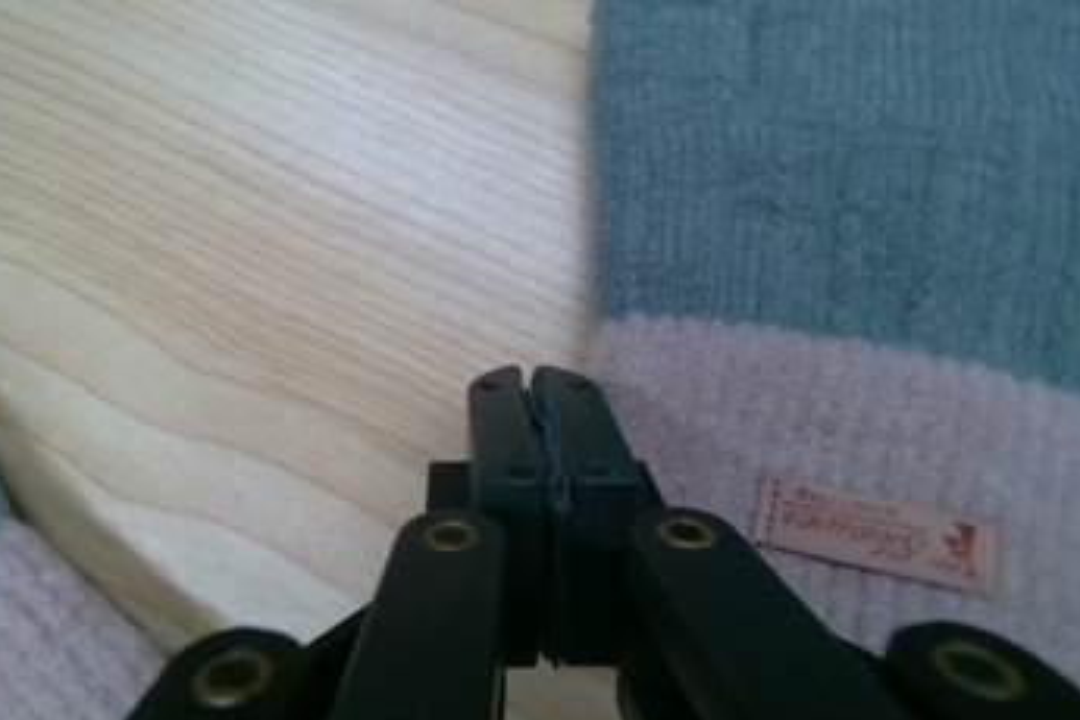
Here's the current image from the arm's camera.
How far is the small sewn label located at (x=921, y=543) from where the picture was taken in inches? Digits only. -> 3.6
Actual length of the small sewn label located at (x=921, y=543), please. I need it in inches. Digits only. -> 1.2
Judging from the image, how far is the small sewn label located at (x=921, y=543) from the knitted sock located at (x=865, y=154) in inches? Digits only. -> 2.3
